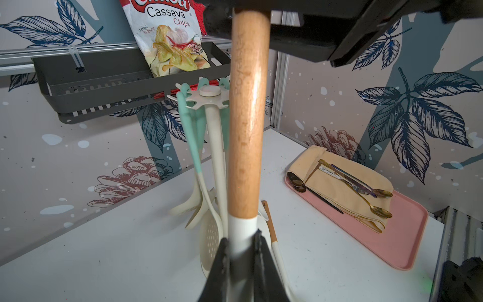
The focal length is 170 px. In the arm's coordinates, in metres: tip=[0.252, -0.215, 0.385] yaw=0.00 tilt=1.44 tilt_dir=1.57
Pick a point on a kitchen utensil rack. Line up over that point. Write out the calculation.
Kitchen utensil rack: at (209, 96)
Where the gripper would land: (240, 243)
Offset right in the picture ≈ -0.036 m
Offset up in the picture ≈ 0.149 m
Picture right, in the arm's axes = (cos(yaw), sin(yaw)) = (cos(0.00), sin(0.00)) = (1.000, 0.000)
Picture up, in the arm's axes = (-sin(yaw), cos(yaw)) = (0.000, 1.000)
Move = offset right * picture right + offset up * picture up = -0.036 * (1.000, 0.000) + 0.149 * (0.000, 1.000) = (-0.036, 0.149) m
New position = tip + move = (0.252, -0.215) + (-0.036, 0.149) = (0.216, -0.066) m
Length of the move = sqrt((-0.036)^2 + 0.149^2) = 0.153 m
Lined up to begin with (within 0.02 m)? 0.153 >= 0.02, so no
